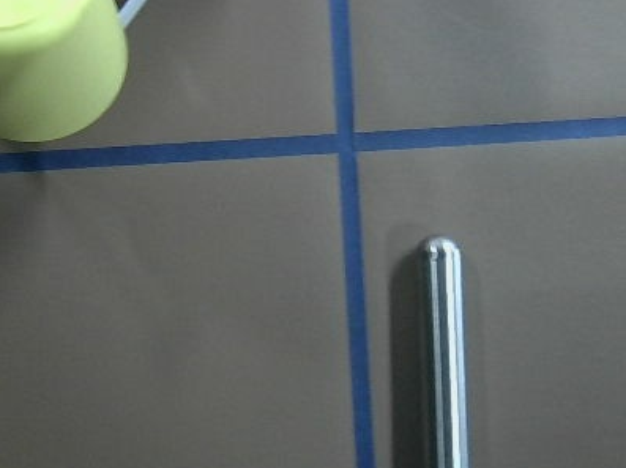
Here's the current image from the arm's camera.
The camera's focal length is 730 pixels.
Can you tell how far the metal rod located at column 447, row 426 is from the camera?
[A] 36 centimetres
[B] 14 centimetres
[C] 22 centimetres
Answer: A
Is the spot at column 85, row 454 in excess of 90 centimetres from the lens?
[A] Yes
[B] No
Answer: B
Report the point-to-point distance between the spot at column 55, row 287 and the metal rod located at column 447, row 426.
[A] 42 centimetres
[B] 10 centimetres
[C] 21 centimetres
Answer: C
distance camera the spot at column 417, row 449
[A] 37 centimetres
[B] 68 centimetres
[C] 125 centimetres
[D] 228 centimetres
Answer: A
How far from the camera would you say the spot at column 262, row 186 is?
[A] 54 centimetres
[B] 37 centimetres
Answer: B
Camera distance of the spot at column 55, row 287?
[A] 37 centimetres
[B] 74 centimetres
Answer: A
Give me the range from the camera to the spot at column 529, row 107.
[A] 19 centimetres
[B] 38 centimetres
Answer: B
